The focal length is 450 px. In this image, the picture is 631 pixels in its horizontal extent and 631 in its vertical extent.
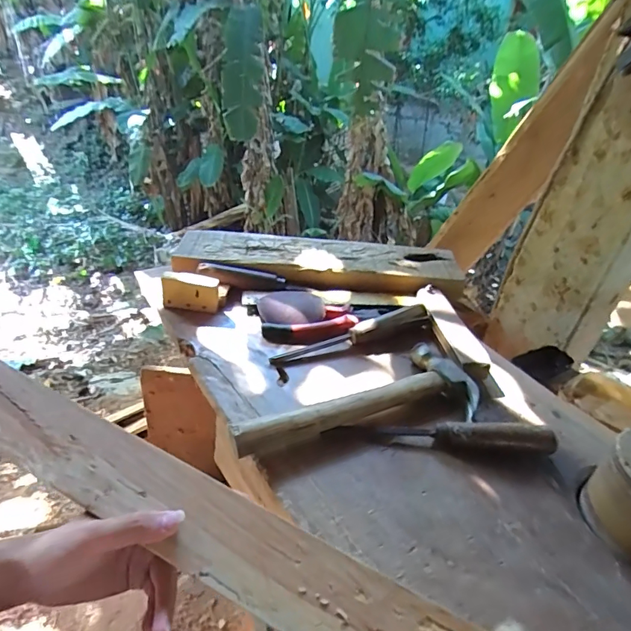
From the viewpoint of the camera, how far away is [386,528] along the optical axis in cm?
39.2

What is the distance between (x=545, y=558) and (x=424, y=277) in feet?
1.366

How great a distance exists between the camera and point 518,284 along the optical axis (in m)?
0.828

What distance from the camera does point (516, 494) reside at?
43.5 cm

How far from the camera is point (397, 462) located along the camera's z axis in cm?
45.0

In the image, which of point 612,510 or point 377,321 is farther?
point 377,321

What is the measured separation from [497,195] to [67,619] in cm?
125.8

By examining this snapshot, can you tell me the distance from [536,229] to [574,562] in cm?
55.1

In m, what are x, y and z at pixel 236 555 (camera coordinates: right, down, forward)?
(-0.056, 0.170, 0.320)

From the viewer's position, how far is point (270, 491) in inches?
16.33

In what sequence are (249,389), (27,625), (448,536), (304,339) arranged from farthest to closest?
(27,625) > (304,339) > (249,389) > (448,536)

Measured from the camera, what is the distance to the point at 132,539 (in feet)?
1.042

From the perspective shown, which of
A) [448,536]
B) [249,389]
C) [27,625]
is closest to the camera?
[448,536]

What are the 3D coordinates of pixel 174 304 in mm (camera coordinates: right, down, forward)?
(-196, -16, 630)

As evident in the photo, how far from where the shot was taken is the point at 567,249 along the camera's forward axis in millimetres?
733

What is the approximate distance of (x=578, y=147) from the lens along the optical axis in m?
0.689

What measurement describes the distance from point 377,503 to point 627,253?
0.558 metres

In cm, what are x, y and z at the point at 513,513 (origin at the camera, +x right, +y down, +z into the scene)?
(18.3, 18.3, 41.7)

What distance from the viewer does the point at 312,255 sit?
0.734 metres

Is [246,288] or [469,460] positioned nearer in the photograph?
[469,460]

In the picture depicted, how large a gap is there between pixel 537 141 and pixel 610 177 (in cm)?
19.8

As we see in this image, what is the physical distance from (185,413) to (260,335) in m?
0.579

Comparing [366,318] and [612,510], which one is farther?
[366,318]
